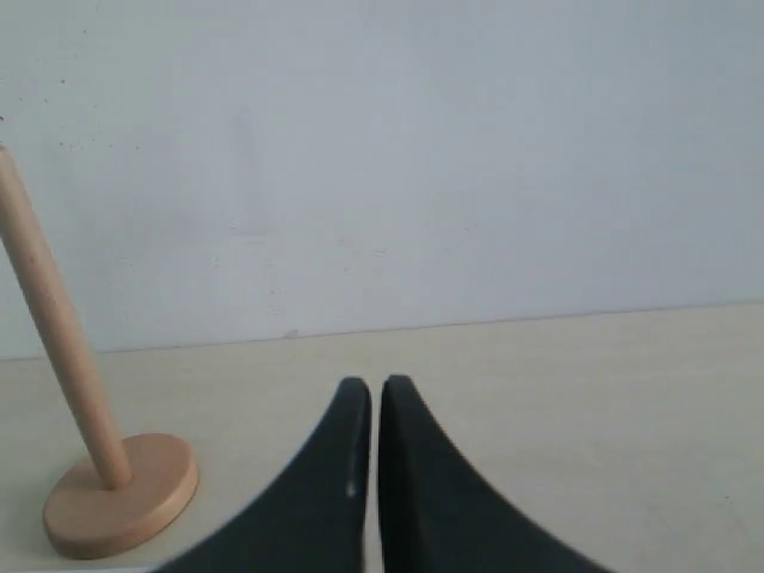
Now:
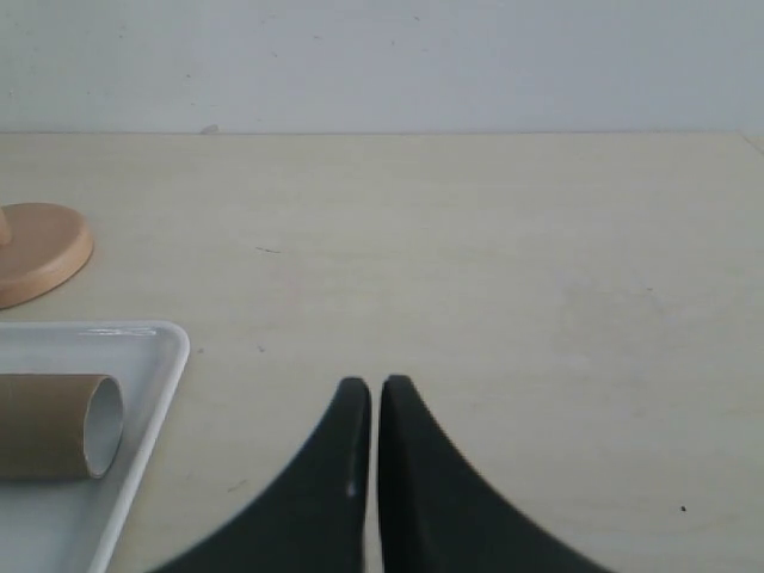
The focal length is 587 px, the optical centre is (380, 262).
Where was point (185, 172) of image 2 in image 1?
[272, 382]
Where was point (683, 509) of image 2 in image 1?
out of view
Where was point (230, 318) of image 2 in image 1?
hidden
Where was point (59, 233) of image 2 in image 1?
[171, 466]
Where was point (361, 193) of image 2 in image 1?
[432, 395]
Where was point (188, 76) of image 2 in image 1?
[271, 293]
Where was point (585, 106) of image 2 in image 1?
[636, 286]
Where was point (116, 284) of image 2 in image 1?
[221, 516]
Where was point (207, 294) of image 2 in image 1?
hidden
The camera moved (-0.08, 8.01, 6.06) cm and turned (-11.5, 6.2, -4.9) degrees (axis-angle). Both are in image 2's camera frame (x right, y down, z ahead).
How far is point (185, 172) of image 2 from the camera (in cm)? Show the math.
In image 1: (272, 382)
Lens distortion: small
Corrected for the turn = (272, 382) rotated by (11.5, -6.2, 4.9) degrees = (202, 252)
Shift in y = 252 − 172 = 80 px
Pixels from centre = 252 − 262 = -10 px
Depth = (focal length × move down − pixels from centre × move ahead) / shift = (587 × 8.01 − (-10) × 6.06) / 80 = (4701.87 − (-60.6)) / 80 = 4762.47 / 80 = 59.5 cm
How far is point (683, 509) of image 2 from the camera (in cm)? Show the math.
In image 1: out of view, so can't triangulate
Depth ≈ 29.2 cm
